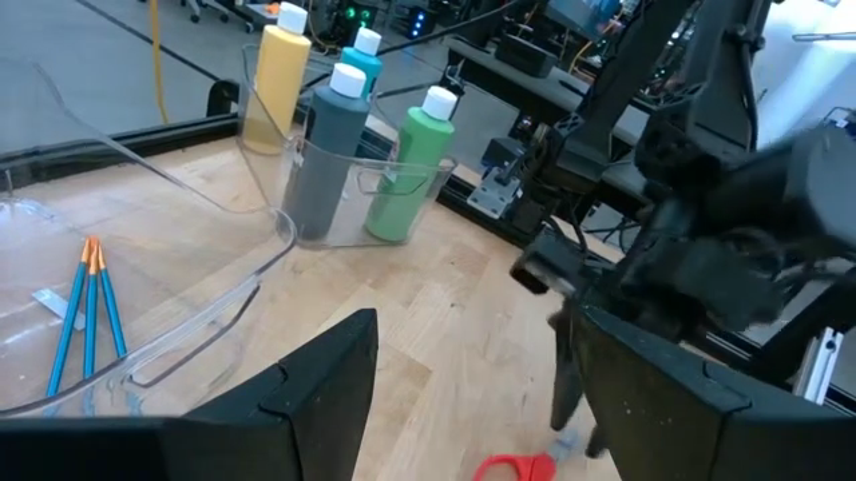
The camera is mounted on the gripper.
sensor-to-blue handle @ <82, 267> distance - 288 mm
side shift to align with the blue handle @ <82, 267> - left by 246 mm
